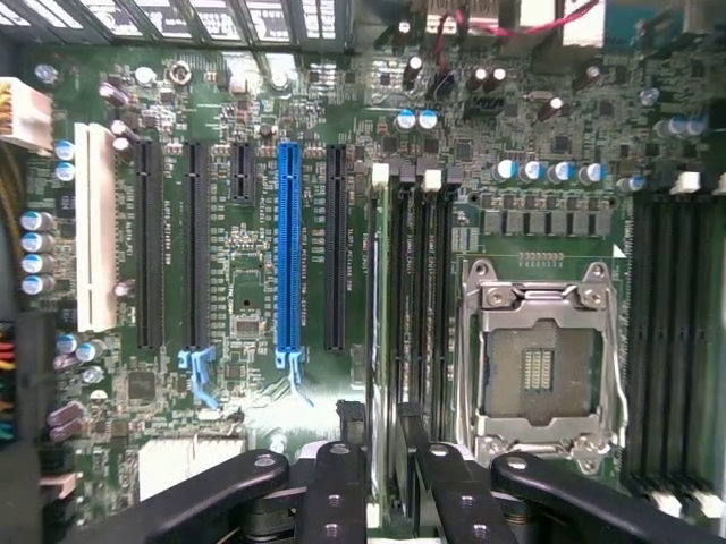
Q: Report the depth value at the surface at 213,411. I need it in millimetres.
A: 204 millimetres
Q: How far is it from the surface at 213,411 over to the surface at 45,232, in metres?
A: 0.109 metres
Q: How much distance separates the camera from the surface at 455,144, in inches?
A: 8.1 inches
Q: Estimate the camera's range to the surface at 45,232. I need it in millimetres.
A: 195 millimetres
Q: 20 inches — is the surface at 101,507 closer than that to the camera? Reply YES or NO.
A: YES
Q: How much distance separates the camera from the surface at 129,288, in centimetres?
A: 19.3 centimetres
